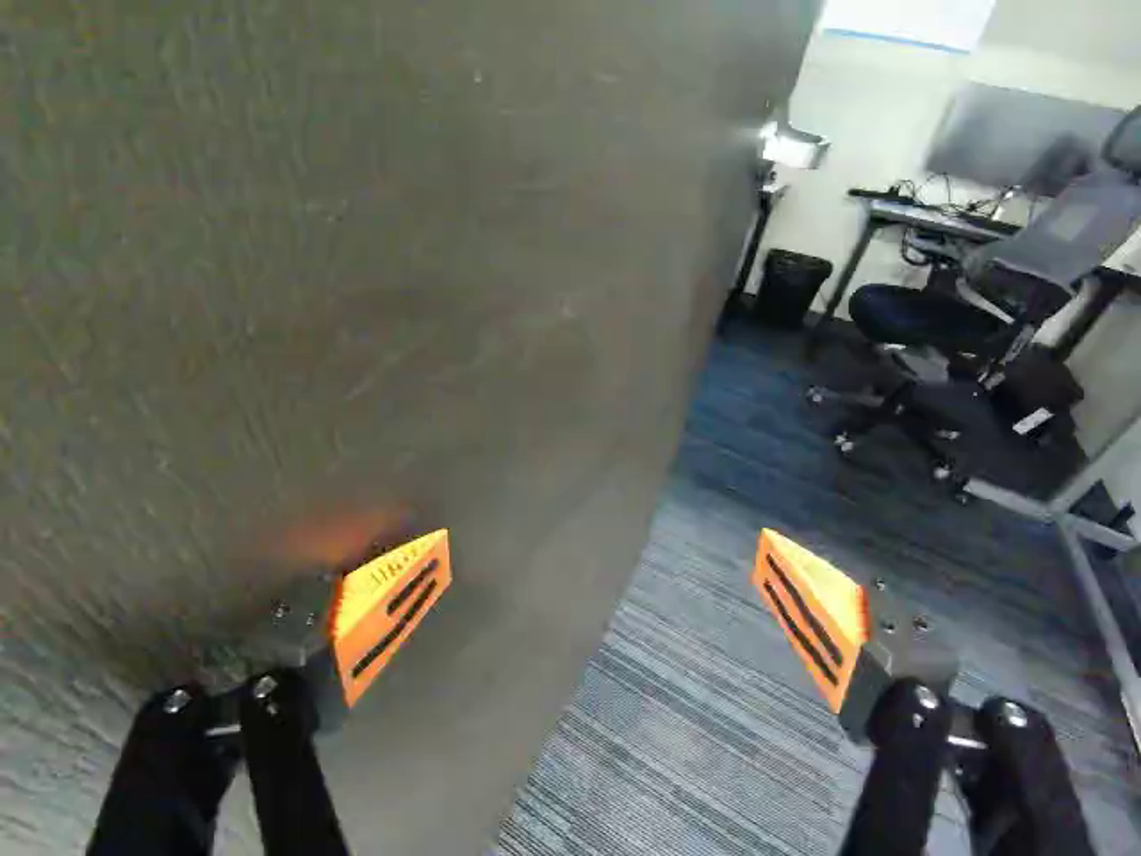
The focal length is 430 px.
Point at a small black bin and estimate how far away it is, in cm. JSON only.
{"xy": [788, 288], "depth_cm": 251.9}
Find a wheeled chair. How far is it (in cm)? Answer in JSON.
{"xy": [910, 320], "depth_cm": 150.4}
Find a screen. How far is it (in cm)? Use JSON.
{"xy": [1008, 141], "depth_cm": 185.2}
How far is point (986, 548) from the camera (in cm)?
138.8
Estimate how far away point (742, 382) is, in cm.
207.0
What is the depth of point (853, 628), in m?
0.121
